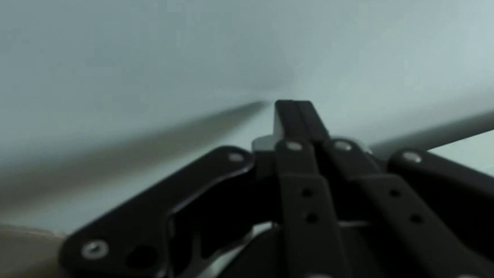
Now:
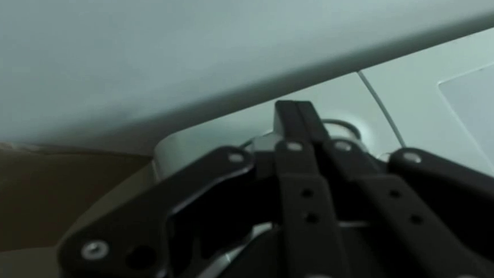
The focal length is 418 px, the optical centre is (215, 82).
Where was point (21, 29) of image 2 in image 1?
[81, 147]
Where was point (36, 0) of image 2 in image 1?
[97, 127]
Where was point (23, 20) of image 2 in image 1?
[84, 140]
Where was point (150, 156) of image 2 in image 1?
hidden
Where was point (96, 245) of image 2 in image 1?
on the gripper
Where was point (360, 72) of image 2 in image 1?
hidden
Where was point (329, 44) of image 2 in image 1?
hidden
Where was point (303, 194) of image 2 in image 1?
on the gripper
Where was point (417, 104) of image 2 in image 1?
hidden
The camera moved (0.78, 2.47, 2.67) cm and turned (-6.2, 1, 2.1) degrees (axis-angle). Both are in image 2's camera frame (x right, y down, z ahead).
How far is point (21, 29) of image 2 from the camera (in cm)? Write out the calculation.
In image 1: (81, 147)
Lens distortion: small
With the camera's turn undone = (81, 147) rotated by (6.2, -1, -2.1) degrees = (76, 106)
Disparity in y = 106 - 29 = 77 px
Pixels from centre = 106 - 82 = 24 px
Depth = (focal length * move down - pixels from centre * move ahead) / disparity = (418 * 2.47 - 24 * 2.67) / 77 = (1032.46 - 64.08) / 77 = 968.38 / 77 = 12.6 cm
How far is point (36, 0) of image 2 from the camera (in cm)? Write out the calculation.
In image 1: (97, 127)
Lens distortion: small
With the camera's turn undone = (97, 127) rotated by (6.2, -1, -2.1) degrees = (91, 86)
Disparity in y = 86 - 0 = 86 px
Pixels from centre = 86 - 82 = 4 px
Depth = (focal length * move down - pixels from centre * move ahead) / disparity = (418 * 2.47 - 4 * 2.67) / 86 = (1032.46 - 10.68) / 86 = 1021.78 / 86 = 11.9 cm
